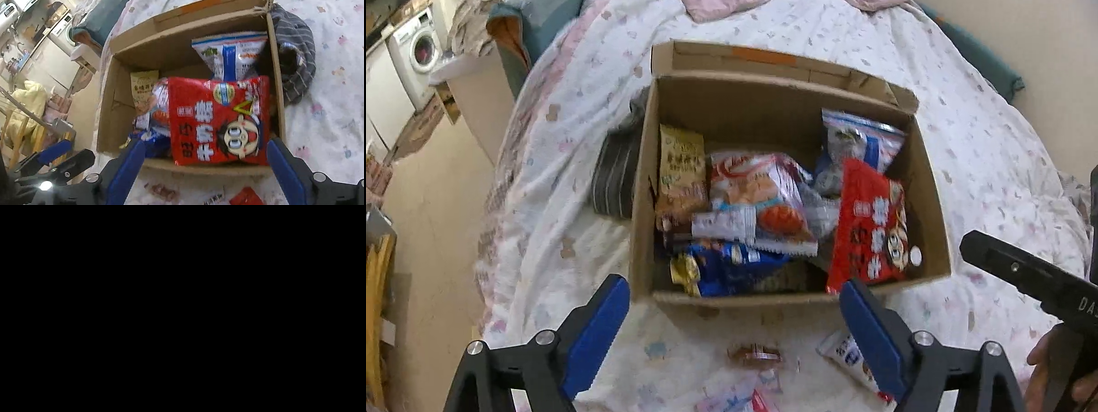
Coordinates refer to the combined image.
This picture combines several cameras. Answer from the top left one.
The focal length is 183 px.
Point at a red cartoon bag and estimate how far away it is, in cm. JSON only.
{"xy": [219, 123], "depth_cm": 19.5}
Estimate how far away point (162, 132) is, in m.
0.256
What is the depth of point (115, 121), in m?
0.295
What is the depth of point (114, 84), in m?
0.304
